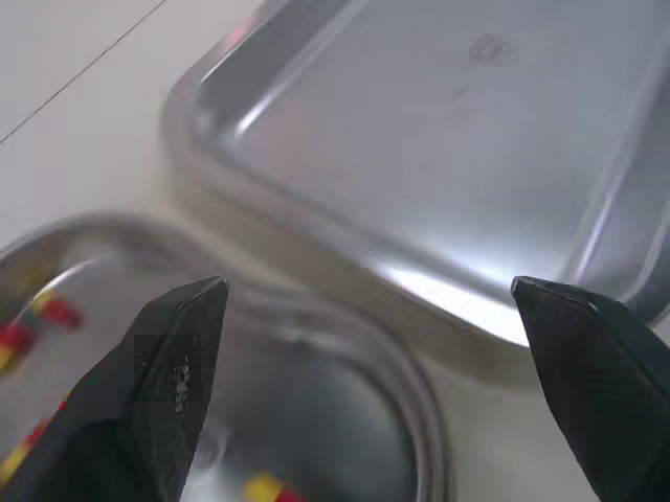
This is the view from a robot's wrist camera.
**Question:** Which has the lower depth value, the spot at <69, 101> or the spot at <373, 365>?
[1] the spot at <373, 365>
[2] the spot at <69, 101>
**Answer:** 1

**Question:** Quick one: the spot at <389, 354> or the spot at <15, 348>, which is farther out from the camera?
[1] the spot at <15, 348>
[2] the spot at <389, 354>
**Answer:** 1

**Question:** What depth does the camera see the spot at <395, 206> at?
[1] 143.1cm
[2] 18.4cm
[3] 72.2cm
[4] 36.4cm
**Answer:** 2

